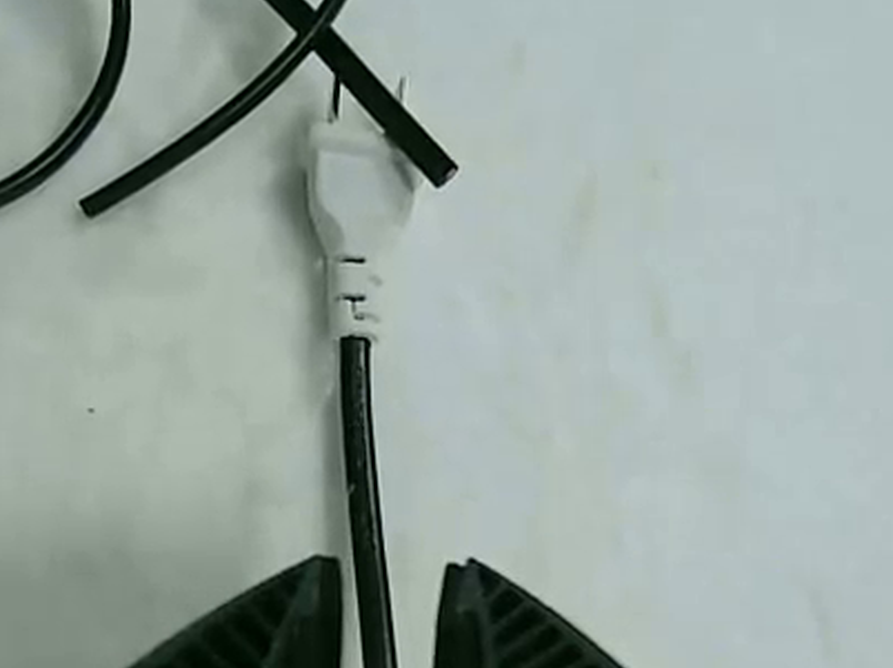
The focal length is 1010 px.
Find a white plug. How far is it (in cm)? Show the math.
Location: (363, 183)
Endpoints: (362, 125), (362, 336)
Span in the image = 336 - 125 = 211 px
Actual span ~ 3.9 cm
Depth = focal length * actual span / span in the image = 1010 * 3.9 / 211 = 18.7 cm
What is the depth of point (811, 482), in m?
0.193
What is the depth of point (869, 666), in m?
0.184
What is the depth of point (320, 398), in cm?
17.6
